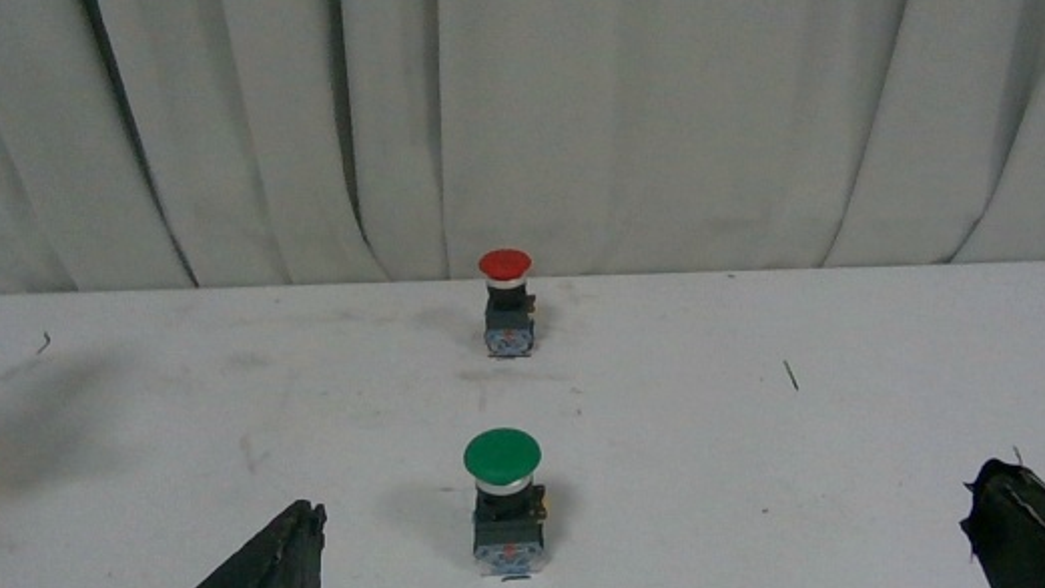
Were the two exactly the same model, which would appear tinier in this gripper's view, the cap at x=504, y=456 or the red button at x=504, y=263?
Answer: The red button.
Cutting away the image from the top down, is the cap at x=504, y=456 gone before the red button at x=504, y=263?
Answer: No.
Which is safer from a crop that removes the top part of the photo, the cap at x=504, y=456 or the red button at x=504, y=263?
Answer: The cap.
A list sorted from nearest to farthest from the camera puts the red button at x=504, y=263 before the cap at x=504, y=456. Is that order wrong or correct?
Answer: Wrong.
